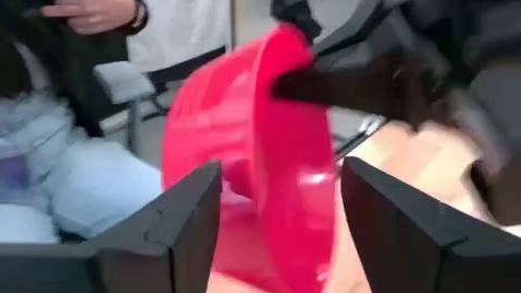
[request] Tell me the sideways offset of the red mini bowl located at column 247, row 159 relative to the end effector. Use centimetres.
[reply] Close to 0.9 centimetres to the left.
